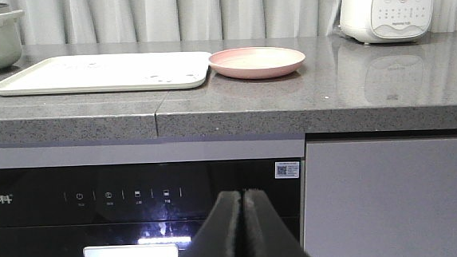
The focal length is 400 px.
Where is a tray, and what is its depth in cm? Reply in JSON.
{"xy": [45, 80], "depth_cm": 76.7}
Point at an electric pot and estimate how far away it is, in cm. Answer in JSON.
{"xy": [5, 45], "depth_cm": 84.3}
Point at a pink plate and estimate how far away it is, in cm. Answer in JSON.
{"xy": [244, 62], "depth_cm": 84.6}
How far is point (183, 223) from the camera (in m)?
0.68
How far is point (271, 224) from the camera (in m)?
0.10
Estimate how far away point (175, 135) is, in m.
0.60
